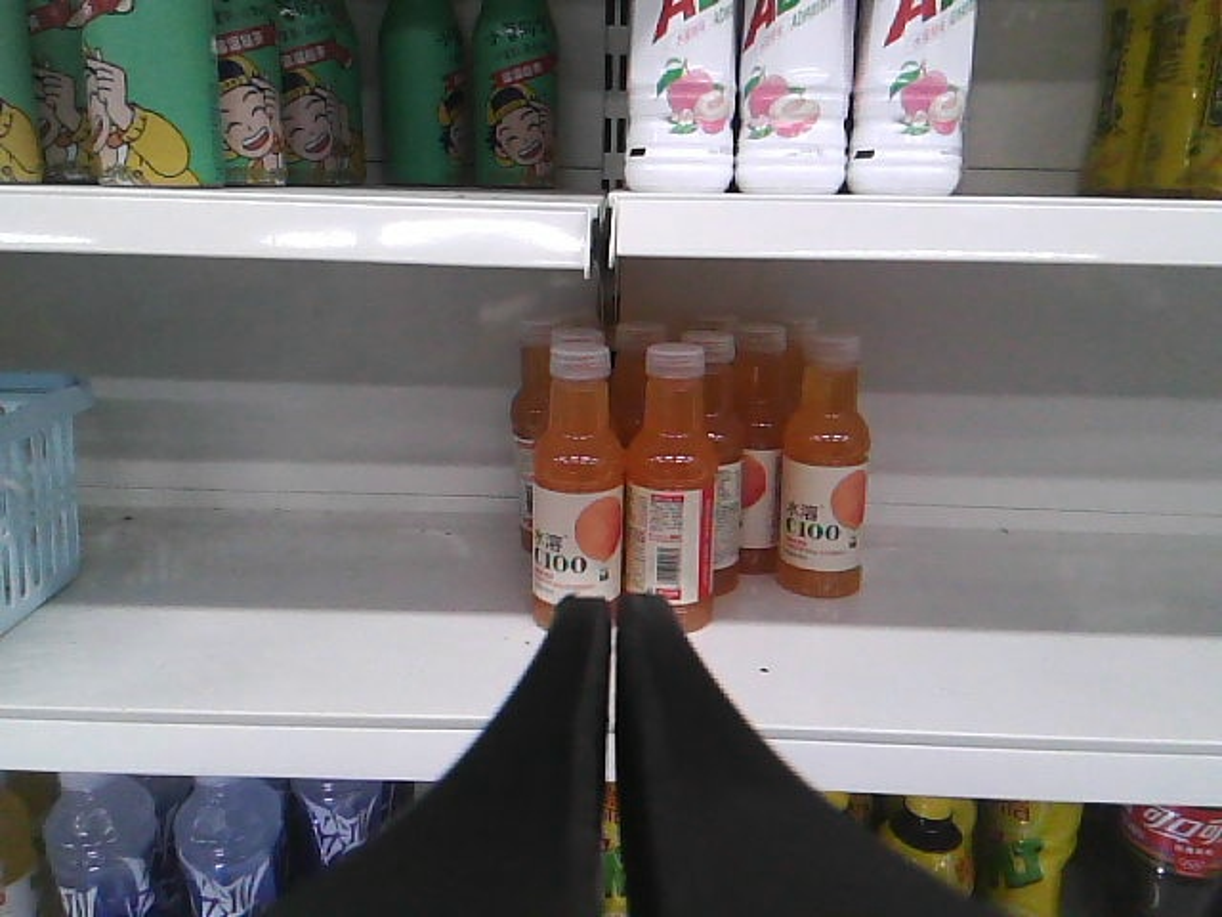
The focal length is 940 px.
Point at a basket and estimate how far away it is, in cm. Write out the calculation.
Location: (41, 526)
Edge pixels: (46, 373), (46, 598)
Size in the image = 598 - 373 = 225 px
Actual size ≈ 16.5 cm
Distance from the camera = focal length · actual size / size in the image = 940 · 16.5 / 225 = 68.9 cm
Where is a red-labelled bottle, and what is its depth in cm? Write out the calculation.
Location: (722, 425)
Edge pixels: (707, 330), (738, 577)
Size in the image = √((738 - 707)² + (577 - 330)²) = 249 px
Actual size ≈ 19.1 cm
Distance from the camera = focal length · actual size / size in the image = 940 · 19.1 / 249 = 72.1 cm
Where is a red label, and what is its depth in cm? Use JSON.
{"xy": [1180, 835], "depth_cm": 69.7}
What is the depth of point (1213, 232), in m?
0.444
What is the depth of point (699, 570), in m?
0.645
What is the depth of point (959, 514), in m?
0.857
